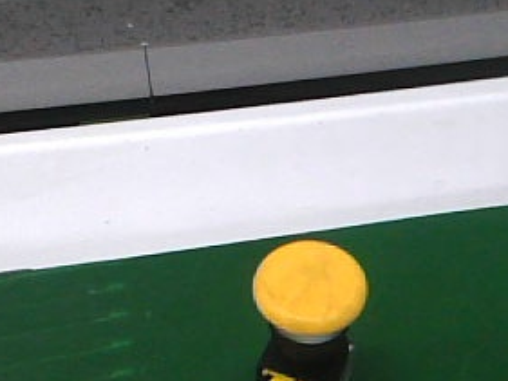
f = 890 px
the yellow button at (310, 286) grip opening:
3.8 centimetres
the yellow button at (310, 286) z-depth:
29.9 centimetres
